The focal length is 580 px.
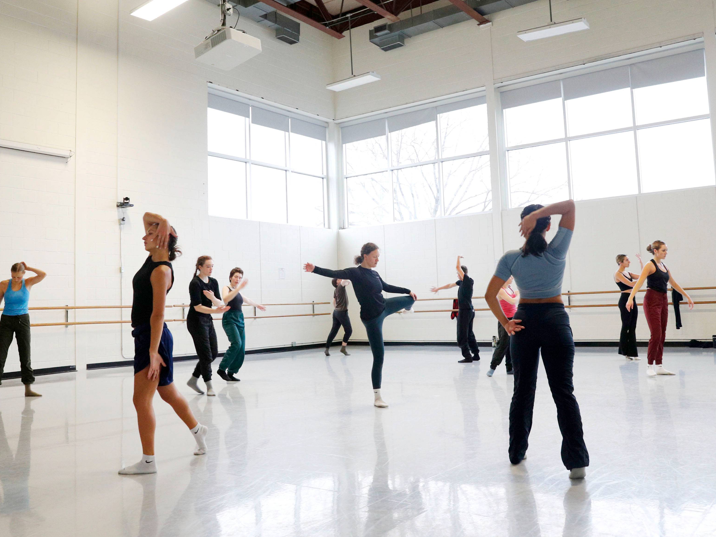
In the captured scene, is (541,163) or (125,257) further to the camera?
(541,163)

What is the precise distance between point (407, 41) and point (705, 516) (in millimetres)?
12456

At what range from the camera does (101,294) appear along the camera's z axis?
9450mm

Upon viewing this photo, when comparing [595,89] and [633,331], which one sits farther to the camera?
[595,89]

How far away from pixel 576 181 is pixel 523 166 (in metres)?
1.14

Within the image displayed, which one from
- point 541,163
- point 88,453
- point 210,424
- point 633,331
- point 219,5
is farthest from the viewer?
point 541,163

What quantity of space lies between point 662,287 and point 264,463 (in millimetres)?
5094

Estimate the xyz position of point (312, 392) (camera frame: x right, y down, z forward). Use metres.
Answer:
(-0.51, 1.37, 6.36)

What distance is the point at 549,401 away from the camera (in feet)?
17.1

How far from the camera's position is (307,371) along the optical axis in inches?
337

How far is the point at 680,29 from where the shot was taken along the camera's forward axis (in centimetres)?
1031

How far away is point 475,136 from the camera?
41.4 feet

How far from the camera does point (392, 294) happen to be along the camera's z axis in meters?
14.0

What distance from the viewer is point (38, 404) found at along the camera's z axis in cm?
607

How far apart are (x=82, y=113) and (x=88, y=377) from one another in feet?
14.0

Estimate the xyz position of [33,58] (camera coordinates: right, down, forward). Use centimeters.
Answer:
(-499, -323, 886)

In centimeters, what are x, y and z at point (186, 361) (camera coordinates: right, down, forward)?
(-318, 171, 1064)

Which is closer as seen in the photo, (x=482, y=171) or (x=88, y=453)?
(x=88, y=453)

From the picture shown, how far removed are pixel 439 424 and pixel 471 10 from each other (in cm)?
972

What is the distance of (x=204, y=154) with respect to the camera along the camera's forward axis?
11308 mm

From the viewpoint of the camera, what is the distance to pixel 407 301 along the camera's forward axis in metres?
5.44

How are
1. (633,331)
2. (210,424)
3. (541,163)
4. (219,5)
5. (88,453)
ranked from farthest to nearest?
(541,163)
(219,5)
(633,331)
(210,424)
(88,453)

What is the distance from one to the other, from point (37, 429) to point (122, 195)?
19.4 ft
